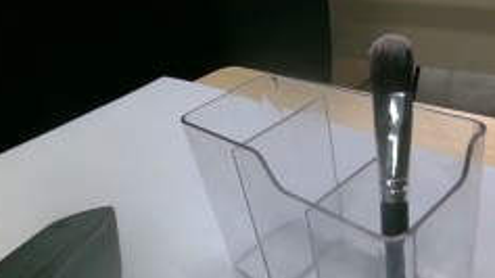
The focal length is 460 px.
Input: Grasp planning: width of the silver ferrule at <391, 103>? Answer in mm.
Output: 14 millimeters
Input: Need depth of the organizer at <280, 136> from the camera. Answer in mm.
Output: 211 millimeters
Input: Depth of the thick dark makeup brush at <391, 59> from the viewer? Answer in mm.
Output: 184 millimeters
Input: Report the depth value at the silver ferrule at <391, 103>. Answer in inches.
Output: 7.4 inches
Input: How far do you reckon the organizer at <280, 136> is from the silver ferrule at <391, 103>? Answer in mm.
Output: 53 millimeters
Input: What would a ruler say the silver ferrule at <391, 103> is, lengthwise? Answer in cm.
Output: 4.5 centimeters
